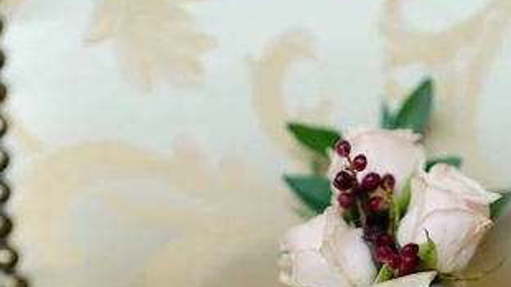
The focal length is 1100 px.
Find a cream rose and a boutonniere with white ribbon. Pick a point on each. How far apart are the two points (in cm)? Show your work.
Cream rose: pixel (447, 216), depth ≈ 31.9 cm
Boutonniere with white ribbon: pixel (381, 256), depth ≈ 32.2 cm
Offset across the image ≈ 2.2 cm
Depth offset = 32.2 - 31.9 = 0.3 cm
Distance = sqrt(offset across the image^2 + depth offset^2) = sqrt(2.2^2 + 0.3^2) = 2.2 cm
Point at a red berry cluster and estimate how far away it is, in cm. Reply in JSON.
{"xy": [371, 210], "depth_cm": 33.3}
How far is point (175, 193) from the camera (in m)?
0.373
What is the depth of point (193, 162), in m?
0.373
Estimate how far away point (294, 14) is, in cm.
37.5
